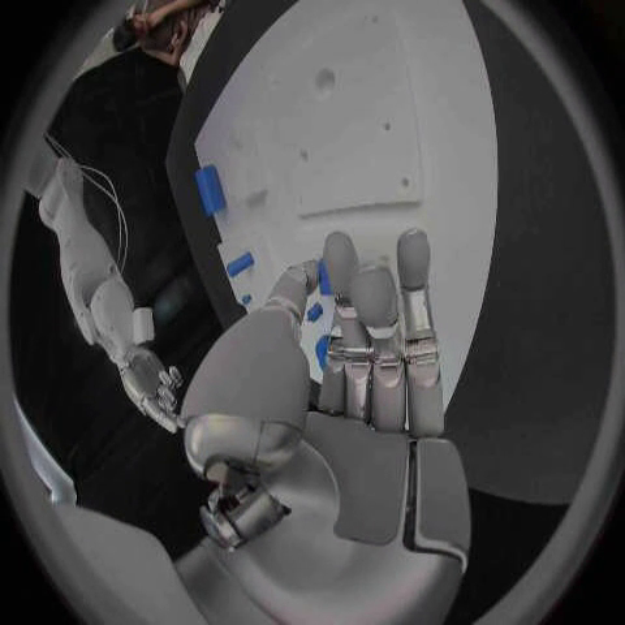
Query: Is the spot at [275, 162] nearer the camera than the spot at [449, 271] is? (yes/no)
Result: No.
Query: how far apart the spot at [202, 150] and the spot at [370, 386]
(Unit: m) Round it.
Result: 0.36
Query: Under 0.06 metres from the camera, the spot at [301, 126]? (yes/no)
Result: No.
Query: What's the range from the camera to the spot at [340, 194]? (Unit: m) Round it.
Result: 0.13
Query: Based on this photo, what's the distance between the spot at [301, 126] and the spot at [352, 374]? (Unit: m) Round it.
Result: 0.15
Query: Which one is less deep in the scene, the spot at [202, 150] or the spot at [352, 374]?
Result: spot at [352, 374]
